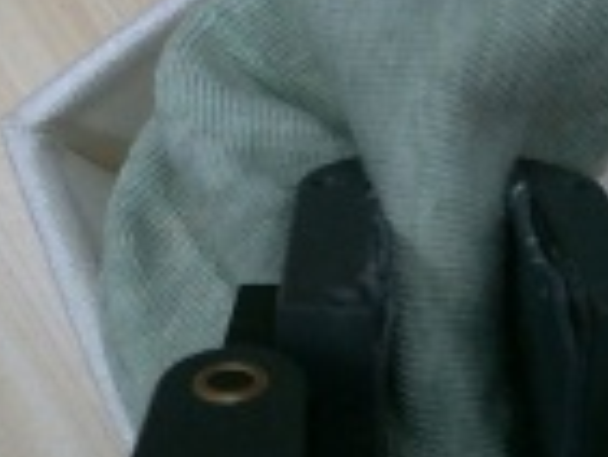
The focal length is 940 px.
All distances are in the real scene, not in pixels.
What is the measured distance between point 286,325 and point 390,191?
0.074ft

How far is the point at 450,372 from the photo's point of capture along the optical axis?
0.091 meters

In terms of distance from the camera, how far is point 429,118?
3.61 inches

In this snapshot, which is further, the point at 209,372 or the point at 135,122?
the point at 135,122

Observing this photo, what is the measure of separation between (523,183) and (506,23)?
0.018m

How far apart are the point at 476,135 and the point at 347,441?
1.30 inches

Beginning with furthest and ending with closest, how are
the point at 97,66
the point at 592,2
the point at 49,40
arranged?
the point at 49,40, the point at 97,66, the point at 592,2

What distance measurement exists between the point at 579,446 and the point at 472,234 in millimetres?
24

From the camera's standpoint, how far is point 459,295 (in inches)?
3.62

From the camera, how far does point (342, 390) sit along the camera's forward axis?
0.079 metres

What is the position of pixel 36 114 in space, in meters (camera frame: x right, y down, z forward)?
(-0.038, -0.017, 0.136)

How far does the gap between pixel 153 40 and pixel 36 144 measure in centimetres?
2.3

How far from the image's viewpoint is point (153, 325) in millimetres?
119

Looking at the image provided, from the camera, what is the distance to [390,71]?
0.094 meters

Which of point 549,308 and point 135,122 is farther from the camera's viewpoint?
point 135,122

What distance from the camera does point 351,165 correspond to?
4.28 inches

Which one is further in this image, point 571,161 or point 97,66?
point 97,66

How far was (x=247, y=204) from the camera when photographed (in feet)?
0.364

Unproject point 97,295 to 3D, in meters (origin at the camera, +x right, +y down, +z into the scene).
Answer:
(-0.024, 0.008, 0.113)

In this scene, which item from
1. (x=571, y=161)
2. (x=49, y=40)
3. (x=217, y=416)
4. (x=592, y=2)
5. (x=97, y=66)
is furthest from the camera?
(x=49, y=40)

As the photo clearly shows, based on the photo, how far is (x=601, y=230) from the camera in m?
0.087

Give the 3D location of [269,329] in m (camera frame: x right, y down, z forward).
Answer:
(-0.003, 0.009, 0.089)
